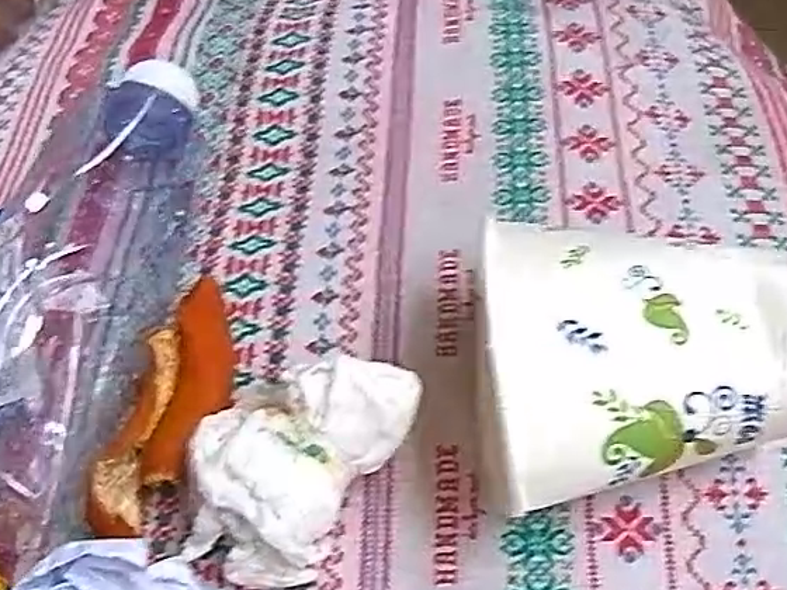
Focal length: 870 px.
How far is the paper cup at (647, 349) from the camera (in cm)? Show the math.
Real size ≈ 6.1 cm
Endpoints: (646, 477), (649, 239)
Size in pixels = sqrt((649 - 646)^2 + (477 - 239)^2) = 238 px
Distance = focal length * real size / size in pixels = 870 * 6.1 / 238 = 22.3 cm
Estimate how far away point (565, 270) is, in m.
0.215
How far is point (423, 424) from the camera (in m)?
0.255
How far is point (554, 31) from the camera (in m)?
0.333
